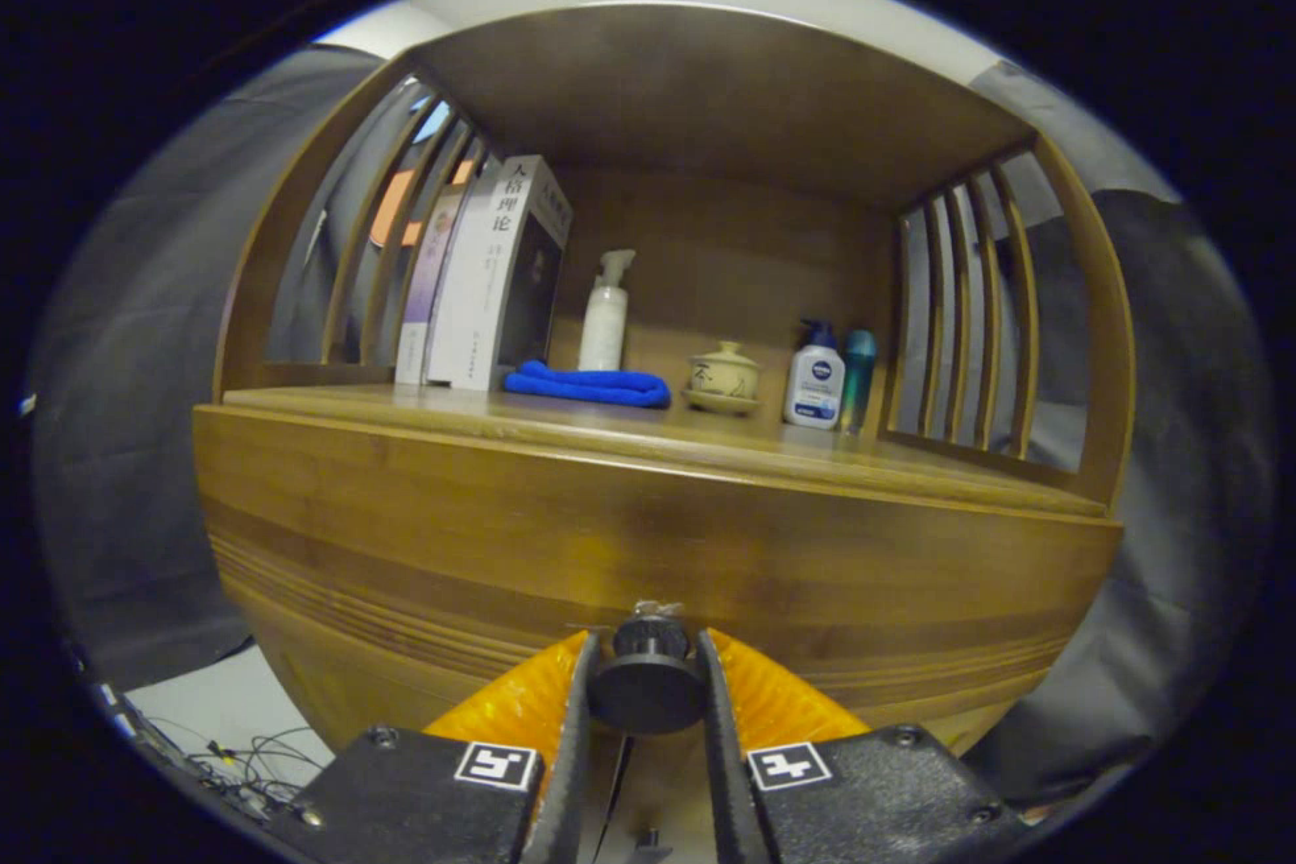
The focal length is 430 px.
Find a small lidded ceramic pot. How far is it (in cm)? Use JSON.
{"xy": [723, 376], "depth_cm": 40.6}
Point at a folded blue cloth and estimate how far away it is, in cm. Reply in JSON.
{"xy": [589, 384], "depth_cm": 34.7}
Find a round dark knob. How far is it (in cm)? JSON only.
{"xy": [646, 682], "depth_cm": 10.0}
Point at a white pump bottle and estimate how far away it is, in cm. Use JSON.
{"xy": [605, 313], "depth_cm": 42.5}
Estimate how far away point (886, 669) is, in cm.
14.2
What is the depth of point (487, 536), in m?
0.13
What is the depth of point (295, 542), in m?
0.14
